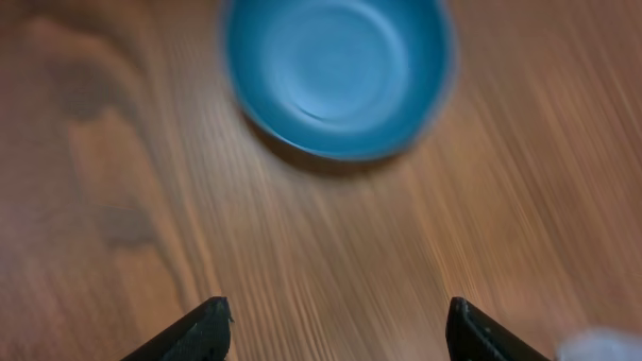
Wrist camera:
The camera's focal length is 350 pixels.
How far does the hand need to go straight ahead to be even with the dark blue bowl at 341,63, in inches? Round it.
11 inches

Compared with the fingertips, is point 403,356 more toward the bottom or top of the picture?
bottom

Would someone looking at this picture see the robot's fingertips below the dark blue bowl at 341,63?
yes

